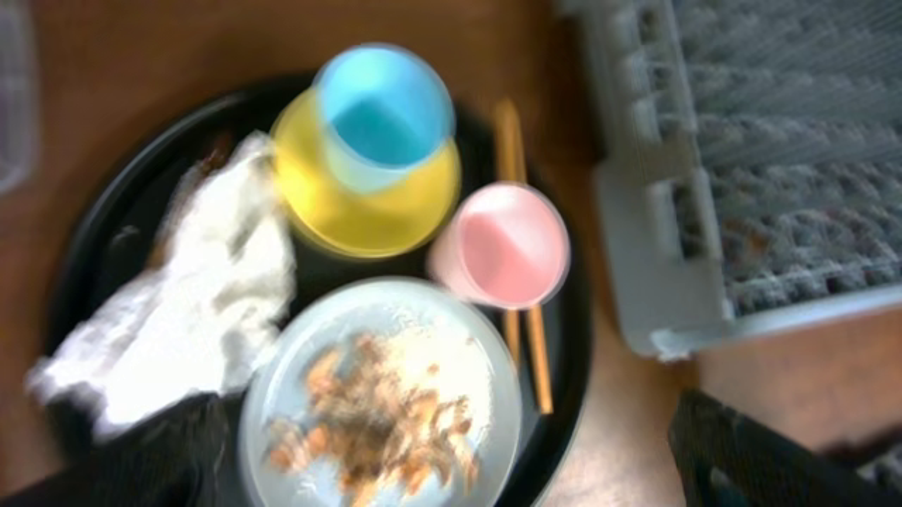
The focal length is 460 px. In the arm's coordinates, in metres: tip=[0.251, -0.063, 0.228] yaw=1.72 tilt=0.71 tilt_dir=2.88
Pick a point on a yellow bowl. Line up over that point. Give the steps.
Yellow bowl: at (371, 226)
Spot straight below the gripper: (339, 361)
Error right in the image: about 0.015 m
Error up in the image: about 0.091 m
Image right, in the arm's axes = (cos(yaw), sin(yaw)) = (cos(1.72), sin(1.72)) = (-0.149, 0.989)
Image up, in the arm's axes = (-sin(yaw), cos(yaw)) = (-0.989, -0.149)
Move = error right * image right + error up * image up = 0.015 * (-0.149, 0.989) + 0.091 * (-0.989, -0.149) = (-0.092, 0.001) m
Target = tip + move = (0.251, -0.063) + (-0.092, 0.001) = (0.159, -0.062) m
Distance to move = sqrt((-0.092)^2 + 0.001^2) = 0.092 m
Already lined up (within 0.02 m)? 0.092 >= 0.02, so no
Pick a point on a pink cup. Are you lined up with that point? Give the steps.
Pink cup: at (499, 255)
Spot straight below the gripper: (339, 361)
Error right in the image: about 0.105 m
Error up in the image: about 0.074 m
Image right, in the arm's axes = (cos(yaw), sin(yaw)) = (cos(1.72), sin(1.72)) = (-0.149, 0.989)
Image up, in the arm's axes = (-sin(yaw), cos(yaw)) = (-0.989, -0.149)
Move = error right * image right + error up * image up = 0.105 * (-0.149, 0.989) + 0.074 * (-0.989, -0.149) = (-0.089, 0.093) m
Target = tip + move = (0.251, -0.063) + (-0.089, 0.093) = (0.162, 0.030) m
Distance to move = sqrt((-0.089)^2 + 0.093^2) = 0.129 m
Lined up (within 0.02 m)? 0.129 >= 0.02, so no
